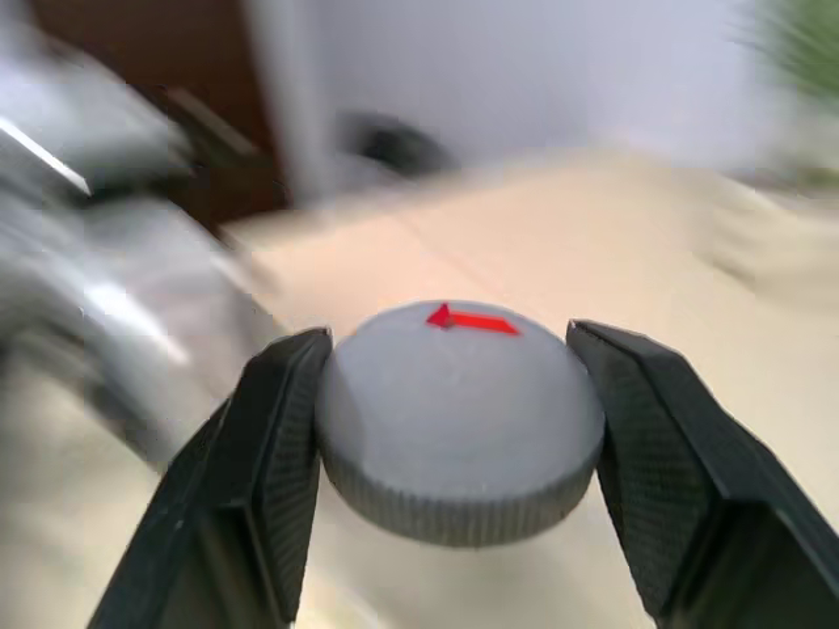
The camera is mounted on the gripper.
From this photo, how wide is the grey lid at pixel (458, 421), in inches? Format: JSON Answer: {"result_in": 1.8}
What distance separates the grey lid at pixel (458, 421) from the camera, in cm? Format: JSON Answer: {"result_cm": 8.0}
